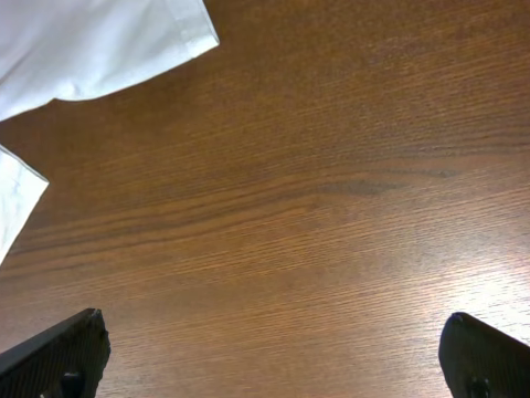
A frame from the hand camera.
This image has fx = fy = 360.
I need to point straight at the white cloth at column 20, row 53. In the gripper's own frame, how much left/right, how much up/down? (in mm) It's 191 mm to the left and 59 mm up.
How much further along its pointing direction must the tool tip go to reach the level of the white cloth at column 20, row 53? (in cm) 21.3 cm or so.
